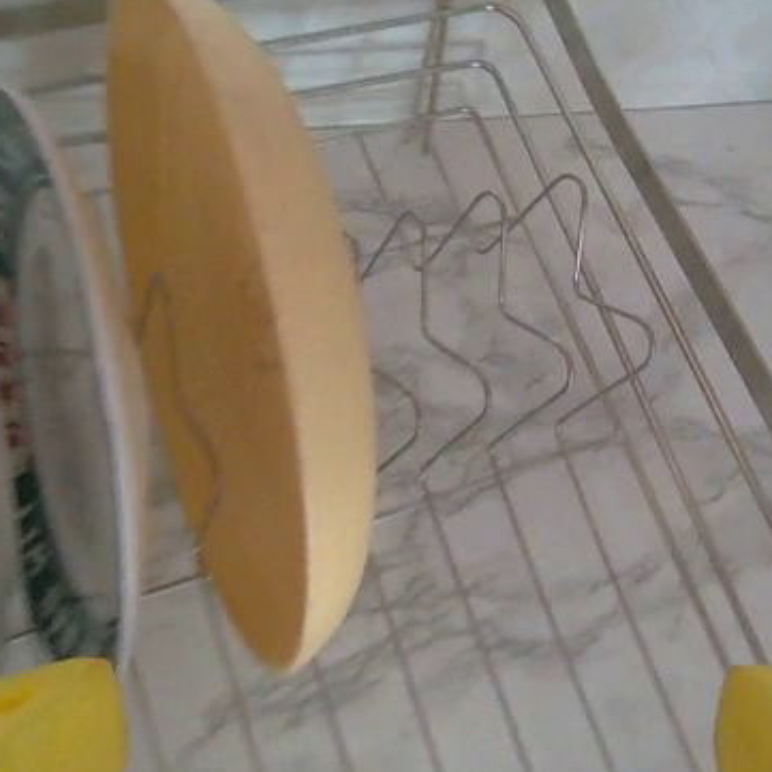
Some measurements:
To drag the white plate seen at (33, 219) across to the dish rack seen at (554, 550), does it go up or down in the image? down
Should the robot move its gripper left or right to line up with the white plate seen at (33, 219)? left
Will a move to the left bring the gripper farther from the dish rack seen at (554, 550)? Yes
